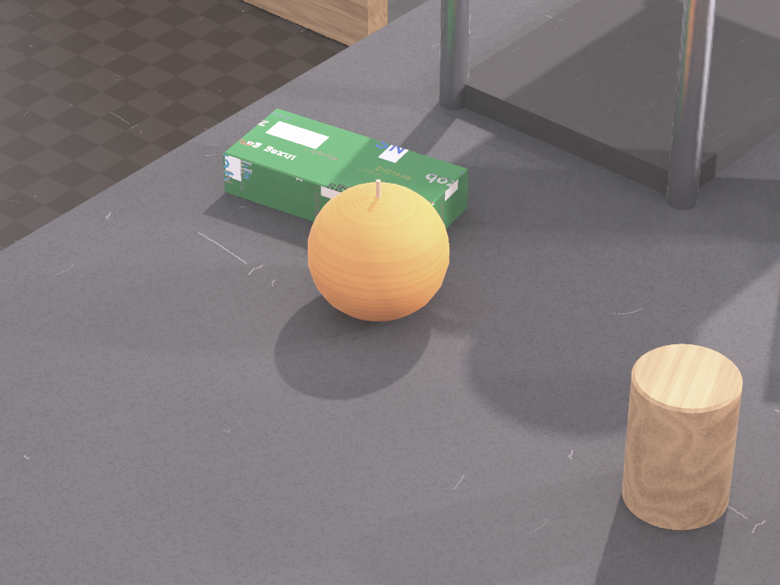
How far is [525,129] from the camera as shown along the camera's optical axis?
1360mm

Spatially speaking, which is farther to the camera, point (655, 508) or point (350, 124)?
point (350, 124)

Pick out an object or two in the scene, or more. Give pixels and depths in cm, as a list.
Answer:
- cylinder (681, 436): 104.4 cm

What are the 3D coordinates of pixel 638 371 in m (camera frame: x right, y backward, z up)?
(0.115, -1.058, -0.036)

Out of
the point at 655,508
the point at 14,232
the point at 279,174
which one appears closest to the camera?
the point at 655,508

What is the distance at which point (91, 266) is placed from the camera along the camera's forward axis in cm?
125.1

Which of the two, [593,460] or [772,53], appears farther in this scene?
[772,53]

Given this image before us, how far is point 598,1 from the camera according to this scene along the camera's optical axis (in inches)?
57.46

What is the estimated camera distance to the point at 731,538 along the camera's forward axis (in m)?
1.075

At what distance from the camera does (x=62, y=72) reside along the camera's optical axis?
2.917 metres

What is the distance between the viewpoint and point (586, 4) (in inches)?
57.30

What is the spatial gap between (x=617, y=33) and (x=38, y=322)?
43.0 cm

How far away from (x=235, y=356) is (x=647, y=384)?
0.790 ft

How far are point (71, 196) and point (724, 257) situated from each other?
1.535 meters

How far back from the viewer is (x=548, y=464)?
1.118m

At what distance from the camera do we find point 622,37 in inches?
55.98

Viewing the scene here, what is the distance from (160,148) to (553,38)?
1.404 metres

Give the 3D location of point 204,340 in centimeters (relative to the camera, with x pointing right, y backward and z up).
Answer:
(-9.7, -119.8, -2.5)
